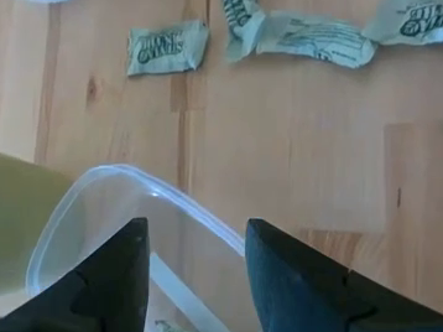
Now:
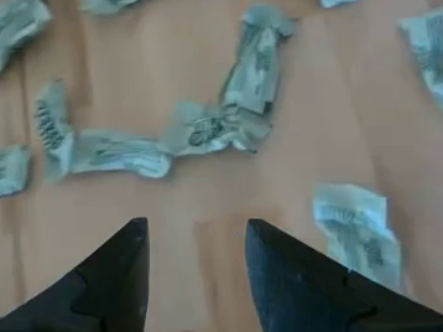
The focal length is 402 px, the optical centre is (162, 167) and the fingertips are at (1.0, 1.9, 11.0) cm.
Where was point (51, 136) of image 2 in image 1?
[236, 13]
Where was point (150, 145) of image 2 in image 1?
[353, 29]
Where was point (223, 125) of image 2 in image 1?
out of view
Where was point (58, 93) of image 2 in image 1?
out of view
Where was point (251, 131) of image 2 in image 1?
out of view
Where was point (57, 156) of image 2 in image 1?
[240, 35]
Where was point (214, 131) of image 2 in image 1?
[438, 20]
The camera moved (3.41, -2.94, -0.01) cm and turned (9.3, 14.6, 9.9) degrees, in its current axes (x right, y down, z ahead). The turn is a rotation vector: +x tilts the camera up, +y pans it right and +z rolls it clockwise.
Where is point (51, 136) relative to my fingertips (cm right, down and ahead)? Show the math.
Same point in image 1: (236, 13)
Lens distortion: small
With the camera's turn undone = (236, 13) rotated by (-9.3, -14.6, -9.9) degrees = (111, 84)
Shift in x = 111 - 51 = 60 px
Pixels from centre = 111 - 162 = -51 px
Depth = (focal length * move right - pixels from centre * move ahead) / shift = (402 * 3.41 - (-51) * (-0.01)) / 60 = (1370.82 - 0.51) / 60 = 1370.31 / 60 = 22.8 cm
Right of the camera = (x - centre x) * depth / focal length = (51 - 162) * 22.8 / 402 = -6.3 cm
Down from the camera = (y - centre y) * depth / focal length = (136 - 167) * 22.8 / 402 = -1.8 cm
Offset = (right, down, depth) - fingertips = (-6.3, -1.8, 22.8) - (1.0, 1.9, 11.0) = (-7.3, -3.7, 11.8) cm
If I closed now, would that point be between the fingertips? no
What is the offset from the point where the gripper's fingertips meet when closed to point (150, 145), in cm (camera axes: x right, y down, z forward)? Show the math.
Same point in image 1: (353, 29)
Lens distortion: small
With the camera's turn undone = (353, 29) rotated by (-9.3, -14.6, -9.9) degrees = (216, 87)
Shift in x = 216 - 150 = 66 px
Pixels from centre = 216 - 162 = 54 px
Depth = (focal length * move right - pixels from centre * move ahead) / shift = (402 * 3.41 - 54 * (-0.01)) / 66 = (1370.82 - (-0.54)) / 66 = 1371.36 / 66 = 20.8 cm
Right of the camera = (x - centre x) * depth / focal length = (150 - 162) * 20.8 / 402 = -0.6 cm
Down from the camera = (y - centre y) * depth / focal length = (145 - 167) * 20.8 / 402 = -1.1 cm
Offset = (right, down, depth) - fingertips = (-0.6, -1.1, 20.8) - (1.0, 1.9, 11.0) = (-1.6, -3.0, 9.8) cm
If I closed now, would that point be between the fingertips? no
